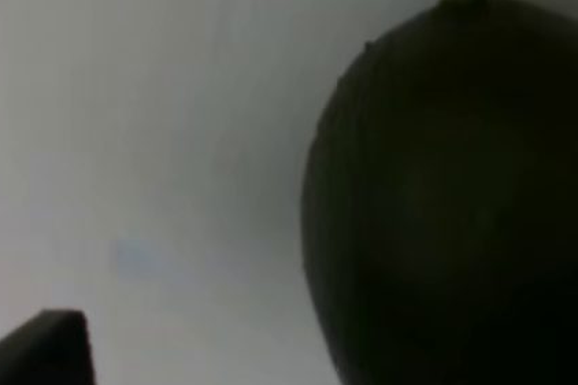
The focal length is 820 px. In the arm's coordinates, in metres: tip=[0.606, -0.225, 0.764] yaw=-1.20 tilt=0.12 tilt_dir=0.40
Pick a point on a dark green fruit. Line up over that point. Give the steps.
Dark green fruit: pixel (518, 228)
Spot straight below the gripper: (399, 200)
Gap right in the image ≈ 0.013 m
Gap up in the image ≈ 0.024 m (as if seen from straight overhead; perspective puts the point's pixel below the landing spot)
Image right, in the arm's axes = (cos(yaw), sin(yaw)) = (cos(-1.20), sin(-1.20)) = (0.362, -0.932)
Image up, in the arm's axes = (-sin(yaw), cos(yaw)) = (0.932, 0.362)
Move = gap right · image right + gap up · image up = 0.013 · (0.362, -0.932) + 0.024 · (0.932, 0.362) = (0.027, -0.003) m
New position = tip + move = (0.606, -0.225) + (0.027, -0.003) = (0.633, -0.228) m
Distance to move = √(0.027² + (-0.003)²) = 0.027 m
Lined up before the move (within 0.02 m)? 0.027 ≥ 0.02, so no
